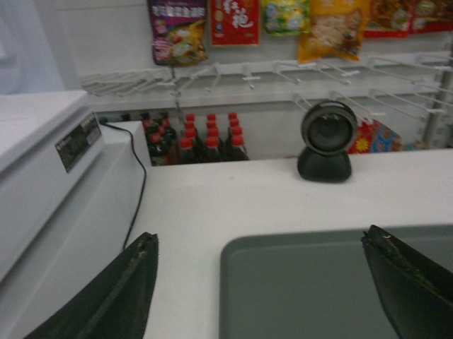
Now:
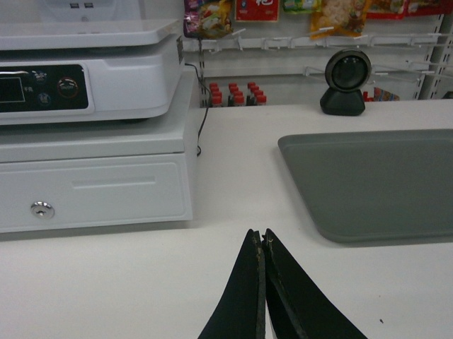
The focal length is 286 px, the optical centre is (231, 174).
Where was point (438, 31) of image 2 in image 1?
[449, 48]
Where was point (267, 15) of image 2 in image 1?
[246, 39]
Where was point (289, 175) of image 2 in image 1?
[226, 318]
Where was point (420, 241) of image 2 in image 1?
out of view
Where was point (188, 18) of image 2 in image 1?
[157, 44]
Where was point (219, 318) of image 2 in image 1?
on the gripper
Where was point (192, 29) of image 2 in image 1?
[162, 56]
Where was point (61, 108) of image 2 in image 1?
out of view
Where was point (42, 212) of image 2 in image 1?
out of view
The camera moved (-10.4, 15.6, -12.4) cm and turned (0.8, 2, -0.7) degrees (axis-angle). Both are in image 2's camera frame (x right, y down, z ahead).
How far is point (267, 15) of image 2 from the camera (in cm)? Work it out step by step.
Match in image 1: (246, 39)
Lens distortion: small
Without the rotation = (246, 39) rotated by (-0.8, -2, 0.7) degrees = (238, 44)
Parallax in x = 238 - 267 = -29 px
Pixels from centre = 238 - 231 = 7 px
Depth = (focal length × move right - pixels from centre × move ahead) / parallax = (286 × (-10.4) - 7 × (-12.4)) / (-29) = (-2974.4 - (-86.8)) / (-29) = -2887.6 / (-29) = 99.6 cm
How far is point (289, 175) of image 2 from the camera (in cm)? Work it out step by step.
Match in image 1: (226, 318)
Lens distortion: small
Without the rotation = (226, 318) rotated by (-0.8, -2, 0.7) degrees = (214, 323)
Parallax in y = 323 - 175 = 148 px
Pixels from centre = 323 - 174 = 149 px
Depth = (focal length × move down - pixels from centre × move ahead) / parallax = (286 × 15.6 - 149 × (-12.4)) / 148 = (4461.6 - (-1847.6)) / 148 = 6309.2 / 148 = 42.6 cm
